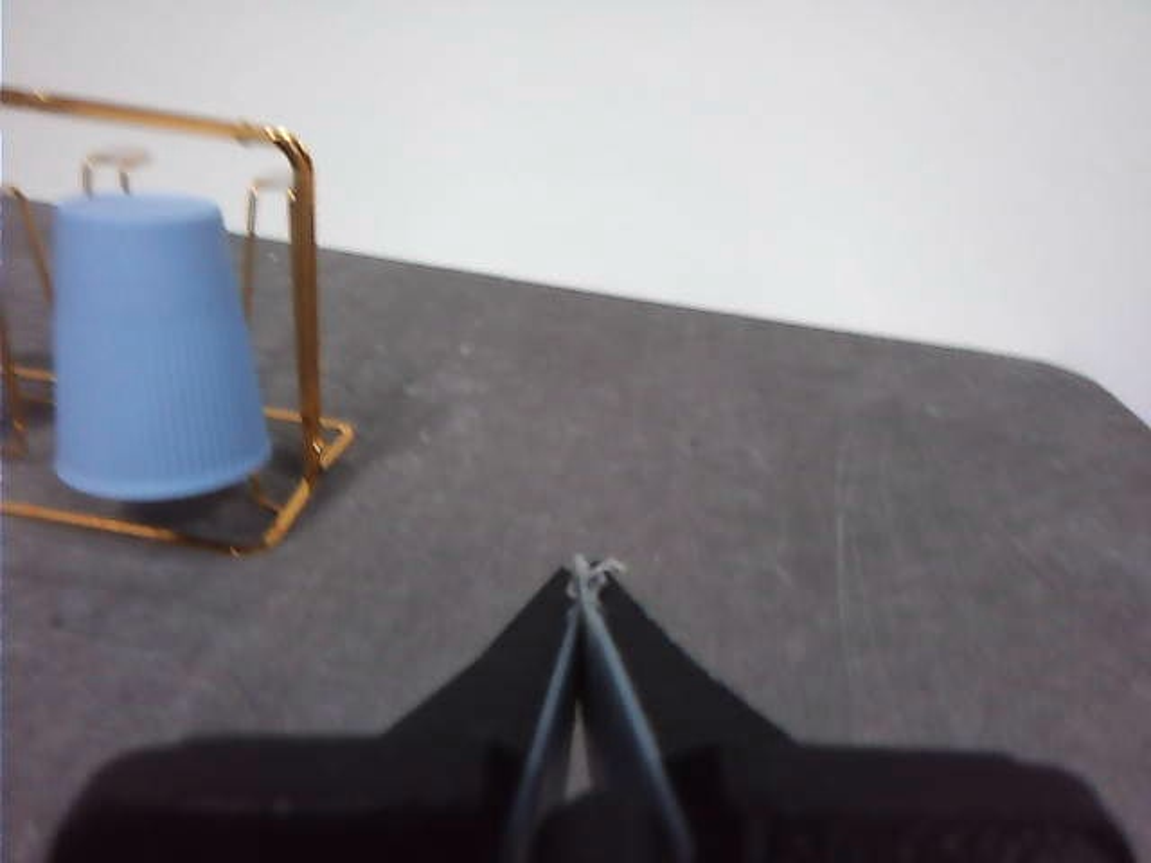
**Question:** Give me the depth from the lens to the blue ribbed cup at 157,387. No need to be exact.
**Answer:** Roughly 12in

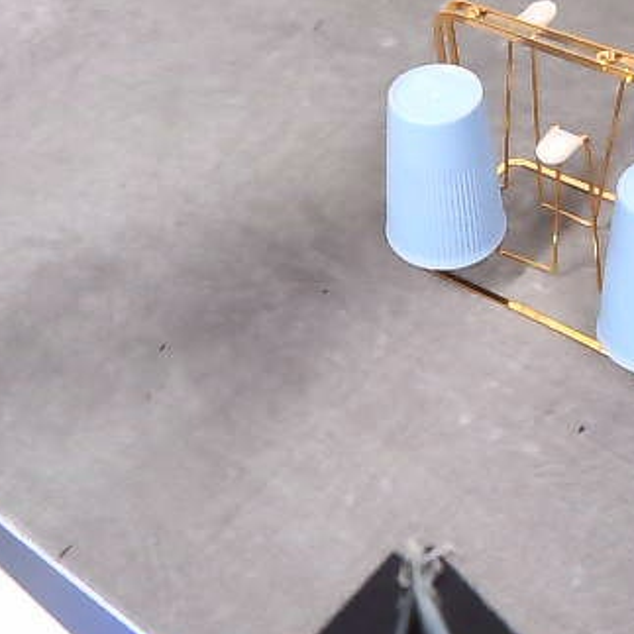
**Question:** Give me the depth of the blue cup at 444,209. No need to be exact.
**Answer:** Roughly 21in

